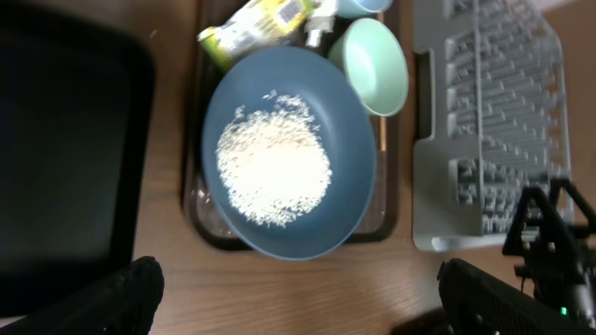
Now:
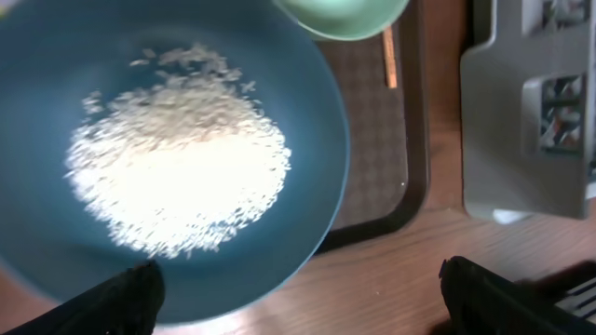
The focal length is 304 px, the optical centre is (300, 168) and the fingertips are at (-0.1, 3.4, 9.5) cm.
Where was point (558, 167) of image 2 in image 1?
[467, 210]
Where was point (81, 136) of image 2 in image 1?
[228, 129]
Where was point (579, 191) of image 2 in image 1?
[479, 223]
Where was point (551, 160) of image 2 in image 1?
[464, 205]
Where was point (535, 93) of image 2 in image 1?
[454, 167]
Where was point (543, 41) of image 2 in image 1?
[457, 141]
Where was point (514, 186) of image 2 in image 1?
[445, 221]
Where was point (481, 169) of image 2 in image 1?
[424, 212]
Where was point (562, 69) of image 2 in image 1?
[467, 155]
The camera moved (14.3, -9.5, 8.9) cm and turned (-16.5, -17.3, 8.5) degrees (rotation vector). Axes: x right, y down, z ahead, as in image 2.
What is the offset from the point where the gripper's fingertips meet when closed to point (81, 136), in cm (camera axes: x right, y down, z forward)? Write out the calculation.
Match in image 1: (228, 129)
Lens distortion: small
Without the rotation = (228, 129) rotated by (16.5, 17.3, -8.5) degrees = (308, 41)
Shift in x = 308 - 81 = 227 px
Pixels from centre = 308 - 300 = 8 px
Depth = (focal length * move right - pixels from centre * move ahead) / shift = (304 * 14.3 - 8 * 8.9) / 227 = (4347.2 - 71.2) / 227 = 4276 / 227 = 18.8 cm
Right of the camera ~ -13.7 cm
Down from the camera ~ -2.0 cm
Offset = (right, down, depth) - fingertips = (-13.7, -2.0, 18.8) - (-0.1, 3.4, 9.5) = (-13.6, -5.4, 9.3) cm
If I closed now, would that point be between the fingertips? no
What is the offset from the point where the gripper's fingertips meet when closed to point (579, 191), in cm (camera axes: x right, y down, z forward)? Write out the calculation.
Match in image 1: (479, 223)
Lens distortion: small
Without the rotation = (479, 223) rotated by (16.5, 17.3, -8.5) degrees = (637, 94)
Shift in y = 94 - 191 = -97 px
Pixels from centre = 94 - 168 = -74 px
Depth = (focal length * move down - pixels from centre * move ahead) / shift = (304 * (-9.5) - (-74) * 8.9) / (-97) = (-2888 - (-658.6)) / (-97) = -2229.4 / (-97) = 23.0 cm
Right of the camera ~ 21.5 cm
Down from the camera ~ 1.8 cm
Offset = (right, down, depth) - fingertips = (21.5, 1.8, 23.0) - (-0.1, 3.4, 9.5) = (21.6, -1.6, 13.5) cm
If I closed now, would that point be between the fingertips? no
